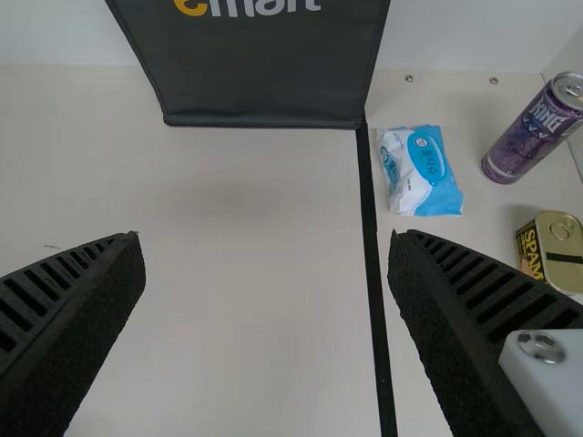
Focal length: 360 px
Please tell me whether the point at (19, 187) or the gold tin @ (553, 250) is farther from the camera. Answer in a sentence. Of the point at (19, 187) and the gold tin @ (553, 250), the one with the larger depth is the point at (19, 187).
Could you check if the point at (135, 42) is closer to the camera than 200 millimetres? no
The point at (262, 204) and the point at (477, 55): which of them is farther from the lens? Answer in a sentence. Checking the point at (262, 204) against the point at (477, 55), the farther from the camera turns out to be the point at (477, 55).
